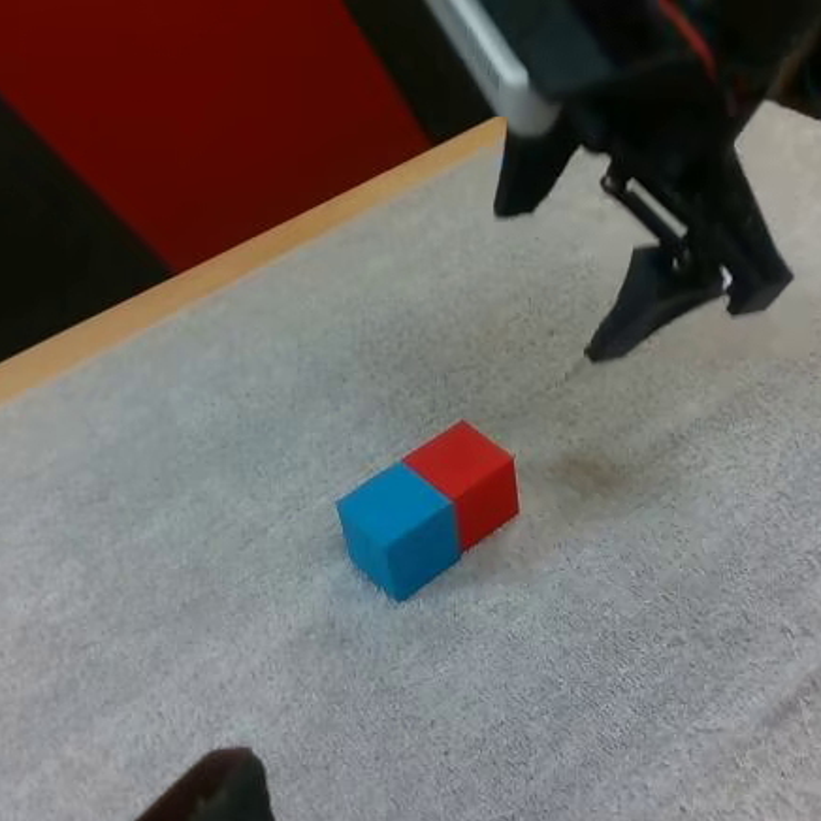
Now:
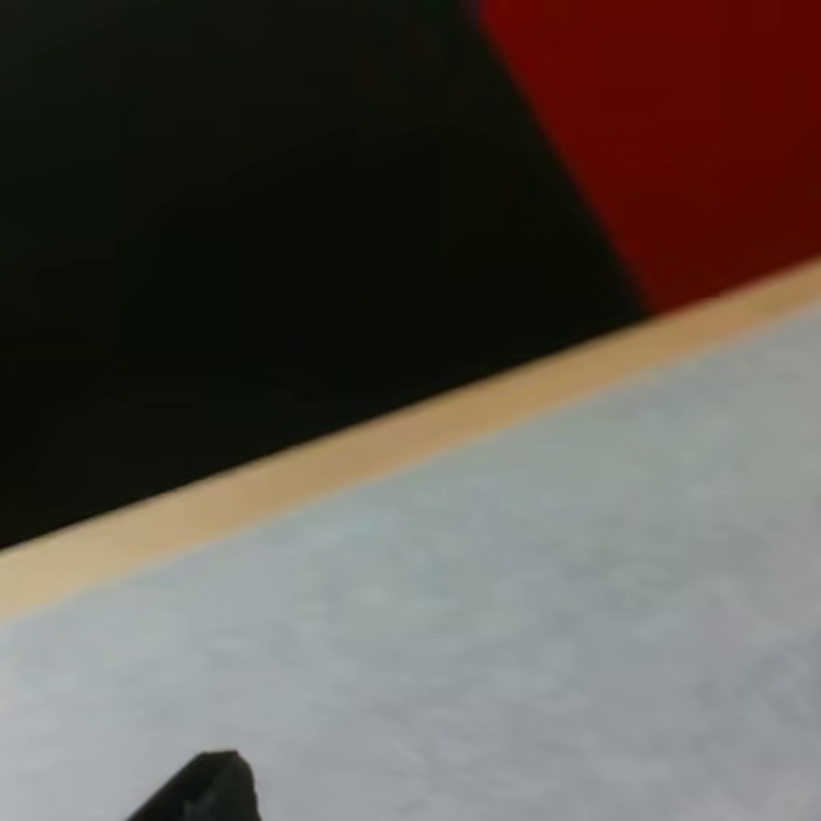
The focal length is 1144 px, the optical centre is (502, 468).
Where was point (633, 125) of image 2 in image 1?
[127, 126]
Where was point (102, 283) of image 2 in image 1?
out of view
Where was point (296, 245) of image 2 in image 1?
out of view
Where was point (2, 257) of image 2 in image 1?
out of view
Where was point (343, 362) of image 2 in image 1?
out of view
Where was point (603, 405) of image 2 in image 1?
[95, 356]
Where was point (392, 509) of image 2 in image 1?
out of view
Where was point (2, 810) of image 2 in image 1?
out of view
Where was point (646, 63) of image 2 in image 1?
[124, 67]
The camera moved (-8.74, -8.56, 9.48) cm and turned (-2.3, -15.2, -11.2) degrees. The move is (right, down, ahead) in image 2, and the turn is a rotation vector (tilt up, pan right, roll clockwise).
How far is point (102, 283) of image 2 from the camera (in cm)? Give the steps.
In image 1: out of view, so can't triangulate
Estimated depth: about 79.0 cm
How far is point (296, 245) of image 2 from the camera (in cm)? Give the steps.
In image 1: out of view, so can't triangulate
Estimated depth: about 82.7 cm
